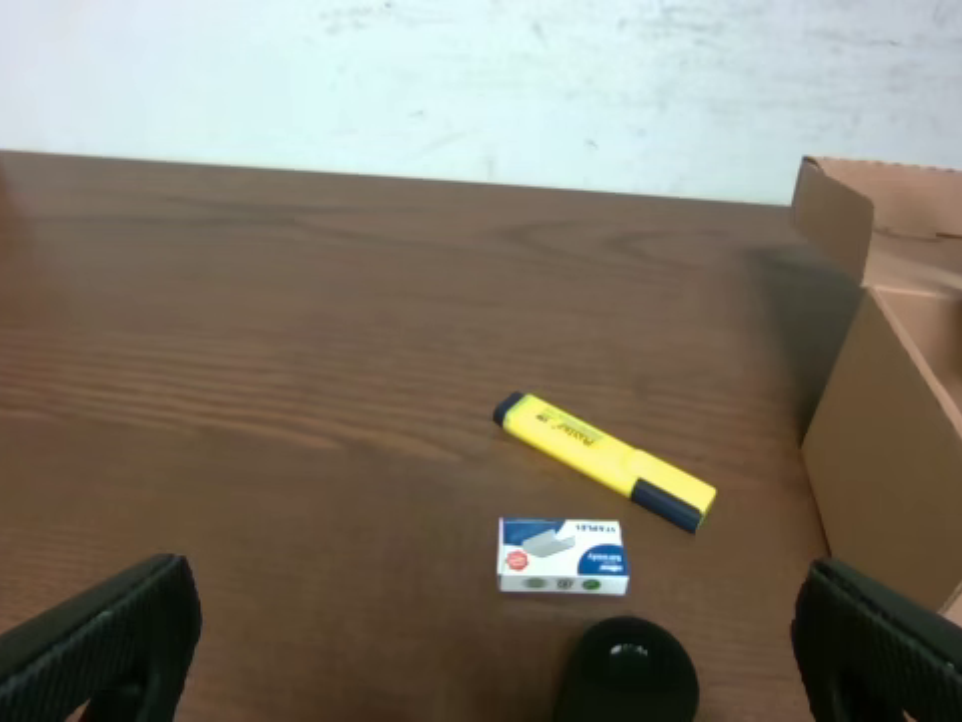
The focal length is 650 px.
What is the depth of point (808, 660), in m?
0.092
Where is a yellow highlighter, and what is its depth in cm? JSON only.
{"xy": [640, 478], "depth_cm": 30.6}
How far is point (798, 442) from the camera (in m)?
0.349
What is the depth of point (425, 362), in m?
0.394
